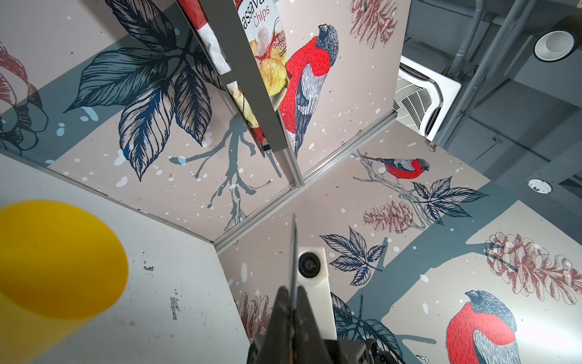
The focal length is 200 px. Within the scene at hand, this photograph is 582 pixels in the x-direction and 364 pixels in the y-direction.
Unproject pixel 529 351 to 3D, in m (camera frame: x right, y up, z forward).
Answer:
(0.603, -0.410, 0.514)

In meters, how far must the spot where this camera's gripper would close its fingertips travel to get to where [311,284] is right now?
0.11

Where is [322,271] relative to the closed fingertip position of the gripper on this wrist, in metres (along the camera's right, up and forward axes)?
(0.032, -0.033, 0.102)

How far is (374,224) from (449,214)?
24.1cm

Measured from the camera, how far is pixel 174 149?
50.0 centimetres

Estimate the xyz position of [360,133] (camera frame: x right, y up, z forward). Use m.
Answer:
(0.318, 0.183, 0.915)

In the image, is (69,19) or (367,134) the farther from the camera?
(367,134)

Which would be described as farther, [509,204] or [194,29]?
[509,204]

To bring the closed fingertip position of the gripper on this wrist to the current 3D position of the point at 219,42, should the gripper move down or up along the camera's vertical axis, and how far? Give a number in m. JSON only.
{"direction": "up", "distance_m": 0.211}

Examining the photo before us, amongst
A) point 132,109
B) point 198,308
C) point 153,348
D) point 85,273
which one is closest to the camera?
point 85,273

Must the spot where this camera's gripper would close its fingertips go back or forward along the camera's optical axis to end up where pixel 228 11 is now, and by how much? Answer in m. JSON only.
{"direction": "forward", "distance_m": 0.143}

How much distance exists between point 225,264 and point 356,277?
0.50 m

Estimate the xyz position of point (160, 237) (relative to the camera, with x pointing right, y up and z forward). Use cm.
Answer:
(-32.7, -14.0, 51.5)

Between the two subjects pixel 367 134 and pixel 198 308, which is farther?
pixel 367 134

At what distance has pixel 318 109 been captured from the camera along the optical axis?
27.03 inches

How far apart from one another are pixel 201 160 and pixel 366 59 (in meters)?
0.59

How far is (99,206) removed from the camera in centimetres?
40.2

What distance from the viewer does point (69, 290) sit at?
12.5 cm

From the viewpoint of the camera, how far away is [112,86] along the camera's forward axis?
1.183ft

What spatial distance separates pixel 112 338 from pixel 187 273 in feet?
0.79

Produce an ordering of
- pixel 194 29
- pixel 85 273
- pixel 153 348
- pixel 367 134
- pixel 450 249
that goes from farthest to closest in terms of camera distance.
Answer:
pixel 367 134
pixel 450 249
pixel 153 348
pixel 194 29
pixel 85 273

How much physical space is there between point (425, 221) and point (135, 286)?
81.5 cm

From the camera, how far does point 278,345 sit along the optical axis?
0.203 ft

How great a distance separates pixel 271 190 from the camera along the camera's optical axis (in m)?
0.84

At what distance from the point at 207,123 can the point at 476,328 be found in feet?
2.87

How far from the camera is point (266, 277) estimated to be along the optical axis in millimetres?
754

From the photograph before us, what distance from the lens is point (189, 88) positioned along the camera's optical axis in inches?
17.07
